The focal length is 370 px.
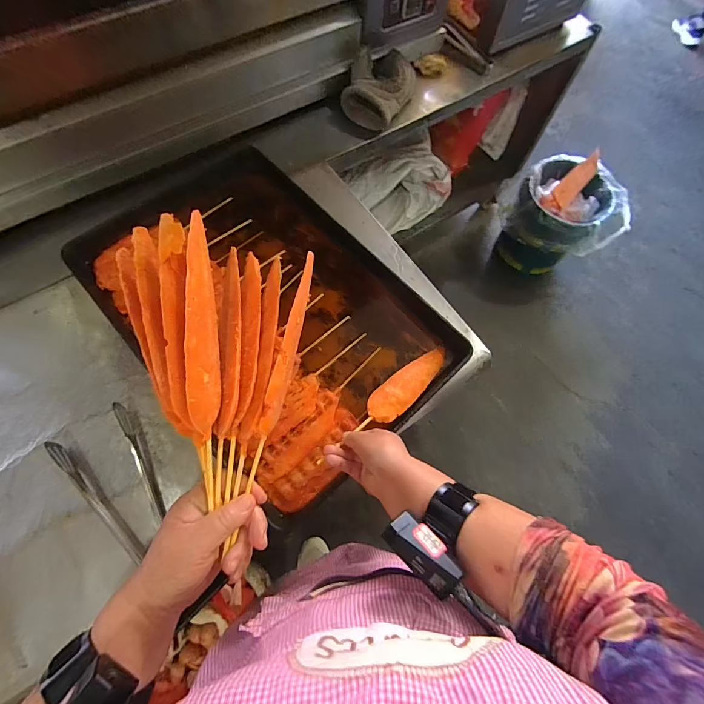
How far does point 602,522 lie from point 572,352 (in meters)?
0.602

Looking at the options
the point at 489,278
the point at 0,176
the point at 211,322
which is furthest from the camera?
the point at 489,278

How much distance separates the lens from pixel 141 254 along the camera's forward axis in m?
0.338

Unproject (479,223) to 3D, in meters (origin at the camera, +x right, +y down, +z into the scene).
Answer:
(0.577, -0.580, 1.677)

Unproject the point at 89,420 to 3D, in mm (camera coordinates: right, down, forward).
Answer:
(-400, 105, 564)

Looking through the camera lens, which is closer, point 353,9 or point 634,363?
point 353,9

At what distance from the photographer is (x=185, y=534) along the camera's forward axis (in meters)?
0.299

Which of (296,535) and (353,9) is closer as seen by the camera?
(353,9)

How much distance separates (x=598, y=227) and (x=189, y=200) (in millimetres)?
1276

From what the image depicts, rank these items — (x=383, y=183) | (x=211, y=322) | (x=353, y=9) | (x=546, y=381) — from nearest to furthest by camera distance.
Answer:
(x=211, y=322) → (x=353, y=9) → (x=383, y=183) → (x=546, y=381)

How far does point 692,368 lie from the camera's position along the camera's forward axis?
145.2cm

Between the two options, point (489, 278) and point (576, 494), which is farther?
point (489, 278)

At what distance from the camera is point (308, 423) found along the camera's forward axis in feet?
1.855

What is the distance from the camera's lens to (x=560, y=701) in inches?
7.59

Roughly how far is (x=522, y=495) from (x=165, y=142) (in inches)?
56.91

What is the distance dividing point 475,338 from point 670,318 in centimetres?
139.0

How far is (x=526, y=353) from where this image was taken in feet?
4.811

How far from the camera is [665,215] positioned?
172.5cm

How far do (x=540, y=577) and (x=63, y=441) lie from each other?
624 millimetres

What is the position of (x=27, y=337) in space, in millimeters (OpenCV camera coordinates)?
(-540, -24, 617)

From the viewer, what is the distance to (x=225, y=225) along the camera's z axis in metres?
0.715

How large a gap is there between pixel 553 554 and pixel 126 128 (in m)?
0.981

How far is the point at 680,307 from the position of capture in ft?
5.053
